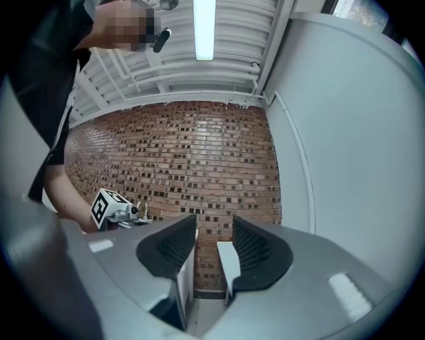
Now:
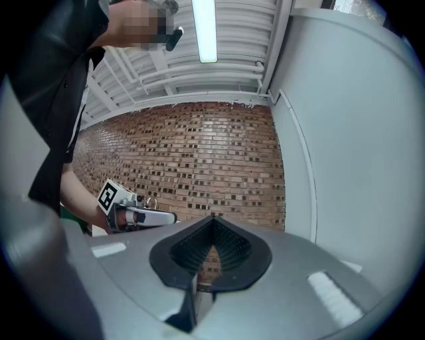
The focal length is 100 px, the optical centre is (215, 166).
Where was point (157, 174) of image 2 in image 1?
[148, 176]
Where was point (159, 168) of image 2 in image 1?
[150, 169]
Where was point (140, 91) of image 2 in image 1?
[132, 89]
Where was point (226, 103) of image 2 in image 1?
[220, 103]
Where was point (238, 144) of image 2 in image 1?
[232, 145]
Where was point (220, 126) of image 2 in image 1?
[214, 126]
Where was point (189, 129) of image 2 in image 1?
[182, 129]
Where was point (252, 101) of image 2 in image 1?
[247, 102]
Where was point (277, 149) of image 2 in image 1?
[272, 150]
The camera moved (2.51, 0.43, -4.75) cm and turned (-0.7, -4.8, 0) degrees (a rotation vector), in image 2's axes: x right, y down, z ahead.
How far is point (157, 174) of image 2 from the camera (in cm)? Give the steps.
Same point in image 1: (148, 176)
Lens distortion: too large to triangulate
Estimated depth ≈ 105.7 cm
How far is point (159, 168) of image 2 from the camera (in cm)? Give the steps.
Same point in image 1: (150, 169)
Lens distortion: too large to triangulate
Estimated depth ≈ 107.7 cm
